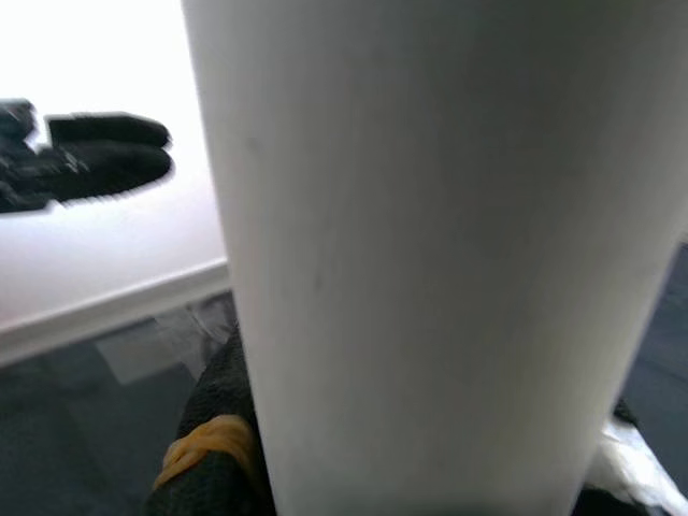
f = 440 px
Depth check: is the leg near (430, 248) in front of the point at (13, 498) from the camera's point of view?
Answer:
yes
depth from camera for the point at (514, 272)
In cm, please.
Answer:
about 4.7 centimetres
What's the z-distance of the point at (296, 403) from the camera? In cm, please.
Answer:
about 6.1 centimetres
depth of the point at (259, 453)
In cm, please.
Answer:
about 6.3 centimetres
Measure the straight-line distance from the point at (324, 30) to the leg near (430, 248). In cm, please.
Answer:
about 2.5 centimetres
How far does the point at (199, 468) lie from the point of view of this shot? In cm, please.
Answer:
about 6.0 centimetres
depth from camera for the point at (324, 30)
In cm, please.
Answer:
about 4.3 centimetres
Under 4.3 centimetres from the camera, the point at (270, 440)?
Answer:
no
